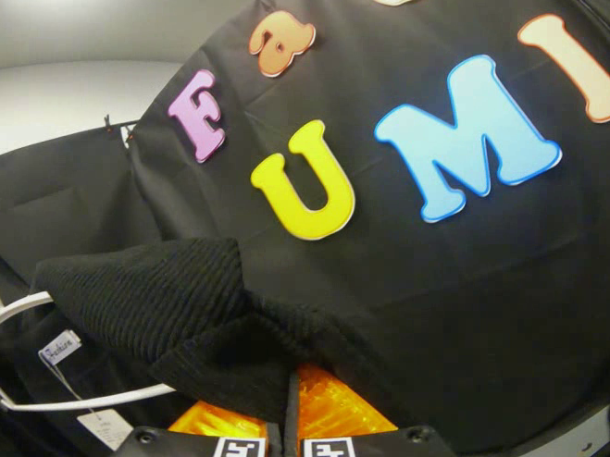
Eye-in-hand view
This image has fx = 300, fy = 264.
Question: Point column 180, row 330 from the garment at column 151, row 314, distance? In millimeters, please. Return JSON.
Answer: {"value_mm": 15}

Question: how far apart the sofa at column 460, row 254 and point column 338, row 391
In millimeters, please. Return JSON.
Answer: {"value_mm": null}

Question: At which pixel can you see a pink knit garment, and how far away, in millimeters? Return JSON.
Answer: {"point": null, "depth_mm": null}

